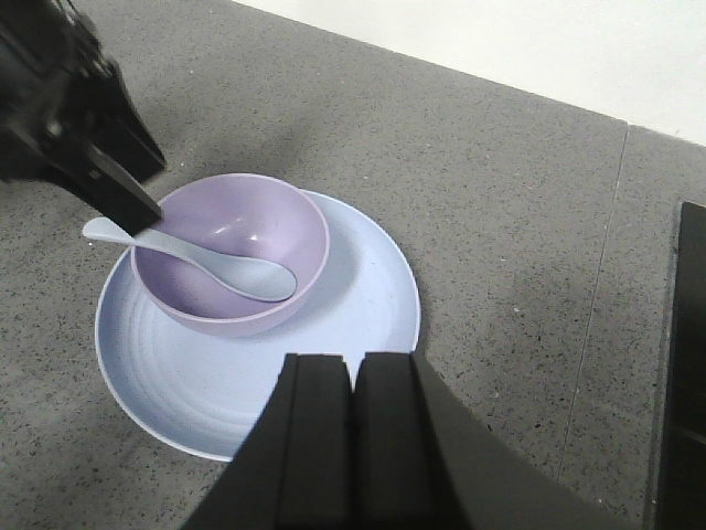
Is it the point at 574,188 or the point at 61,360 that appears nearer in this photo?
the point at 61,360

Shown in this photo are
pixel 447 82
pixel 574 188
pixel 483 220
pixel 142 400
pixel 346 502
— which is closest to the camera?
pixel 346 502

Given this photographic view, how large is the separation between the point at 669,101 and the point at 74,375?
1.956ft

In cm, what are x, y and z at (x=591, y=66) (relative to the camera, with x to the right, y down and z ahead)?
(24.7, -18.8, 57.6)

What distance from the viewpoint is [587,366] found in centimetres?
40.5

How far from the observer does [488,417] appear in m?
0.372

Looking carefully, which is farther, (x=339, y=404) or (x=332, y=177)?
(x=332, y=177)

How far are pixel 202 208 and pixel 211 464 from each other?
183mm

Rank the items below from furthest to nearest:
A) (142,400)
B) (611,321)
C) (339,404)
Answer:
(611,321) → (142,400) → (339,404)

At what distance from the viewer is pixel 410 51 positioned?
650 millimetres

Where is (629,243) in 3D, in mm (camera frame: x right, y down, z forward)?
(242, -3, 487)

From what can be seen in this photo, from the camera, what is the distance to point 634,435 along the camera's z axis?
374mm

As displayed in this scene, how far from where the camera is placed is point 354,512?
0.242 ft

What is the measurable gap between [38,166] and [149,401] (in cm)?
15.9

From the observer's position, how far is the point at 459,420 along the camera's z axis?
0.091 metres

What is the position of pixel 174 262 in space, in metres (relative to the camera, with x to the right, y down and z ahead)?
(-0.132, 0.011, 0.403)

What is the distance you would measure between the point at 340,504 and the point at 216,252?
36.5cm

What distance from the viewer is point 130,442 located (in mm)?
342

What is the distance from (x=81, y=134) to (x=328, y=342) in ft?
0.675

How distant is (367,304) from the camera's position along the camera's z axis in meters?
0.412

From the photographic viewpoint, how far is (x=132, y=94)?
56.5 cm

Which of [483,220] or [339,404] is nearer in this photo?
[339,404]

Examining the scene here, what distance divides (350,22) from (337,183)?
0.852 feet
